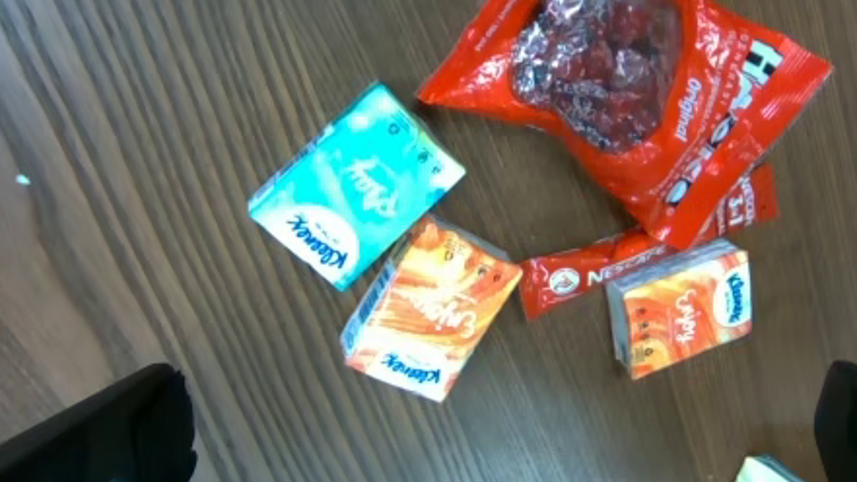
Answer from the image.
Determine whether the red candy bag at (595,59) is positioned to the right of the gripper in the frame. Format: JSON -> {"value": true}
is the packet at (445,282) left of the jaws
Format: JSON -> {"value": true}
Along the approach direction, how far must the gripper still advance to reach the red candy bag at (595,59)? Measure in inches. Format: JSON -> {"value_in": 7.4}
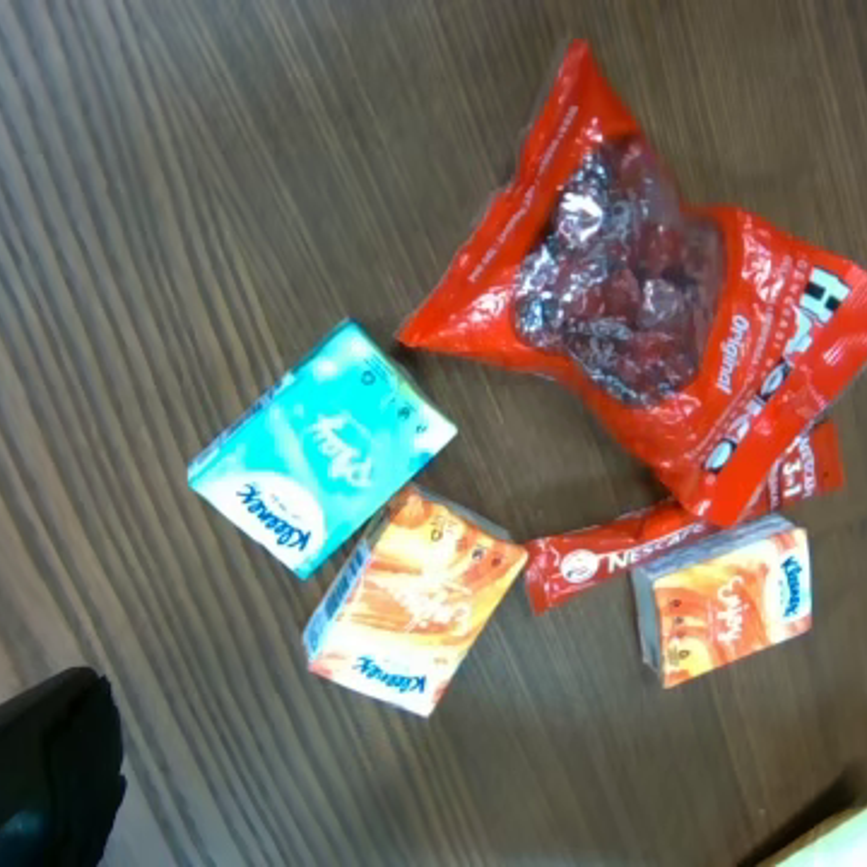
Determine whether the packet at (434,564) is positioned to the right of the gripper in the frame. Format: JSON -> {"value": false}
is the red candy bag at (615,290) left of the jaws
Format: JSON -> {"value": false}
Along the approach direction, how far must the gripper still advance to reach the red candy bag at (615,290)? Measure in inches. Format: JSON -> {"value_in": 7.3}
